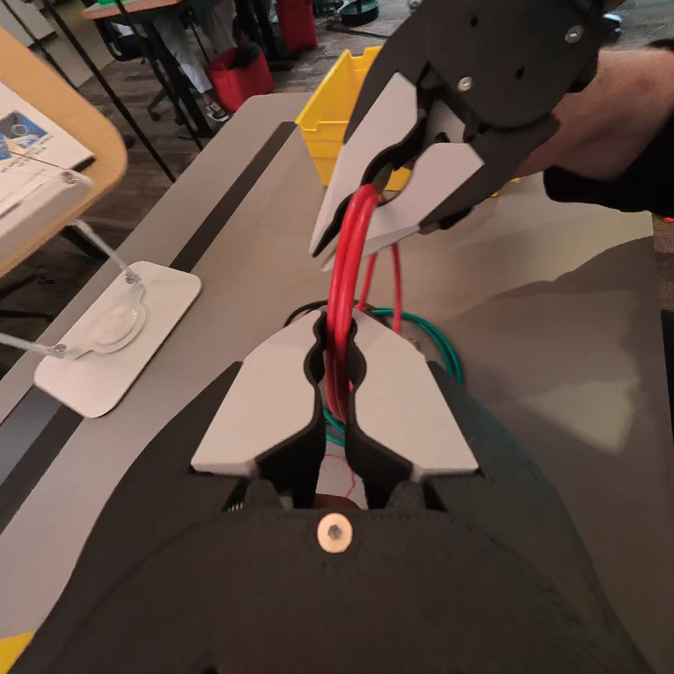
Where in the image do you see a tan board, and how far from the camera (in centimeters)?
(73, 120), 28.2 centimeters

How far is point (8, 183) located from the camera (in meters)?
0.254

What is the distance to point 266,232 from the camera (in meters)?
0.449

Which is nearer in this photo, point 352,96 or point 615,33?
point 352,96

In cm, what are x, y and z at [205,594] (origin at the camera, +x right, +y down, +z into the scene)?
(-2.0, 3.9, 4.2)

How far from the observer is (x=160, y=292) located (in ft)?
1.389

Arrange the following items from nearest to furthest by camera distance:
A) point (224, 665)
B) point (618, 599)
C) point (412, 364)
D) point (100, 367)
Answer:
1. point (224, 665)
2. point (412, 364)
3. point (618, 599)
4. point (100, 367)

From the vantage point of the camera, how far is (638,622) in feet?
0.622

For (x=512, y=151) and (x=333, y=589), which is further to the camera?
(x=512, y=151)

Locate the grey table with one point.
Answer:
(255, 237)

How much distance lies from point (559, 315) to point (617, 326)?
0.163 feet

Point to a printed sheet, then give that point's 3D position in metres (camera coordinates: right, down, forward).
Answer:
[33, 146], at (-0.283, -0.178, 0.264)

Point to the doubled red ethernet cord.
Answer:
(344,284)

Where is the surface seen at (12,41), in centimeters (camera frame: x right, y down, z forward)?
(-30.5, -27.8, 26.6)

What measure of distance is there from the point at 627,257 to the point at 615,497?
9.96 inches

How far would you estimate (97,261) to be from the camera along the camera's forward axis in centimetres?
171.3

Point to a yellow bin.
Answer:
(330, 120)

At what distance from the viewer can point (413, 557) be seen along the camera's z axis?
0.151ft

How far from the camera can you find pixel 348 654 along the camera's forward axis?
0.037 meters

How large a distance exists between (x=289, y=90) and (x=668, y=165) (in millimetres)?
2974

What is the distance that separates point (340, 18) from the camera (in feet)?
9.513

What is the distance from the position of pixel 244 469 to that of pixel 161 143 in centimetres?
313.6
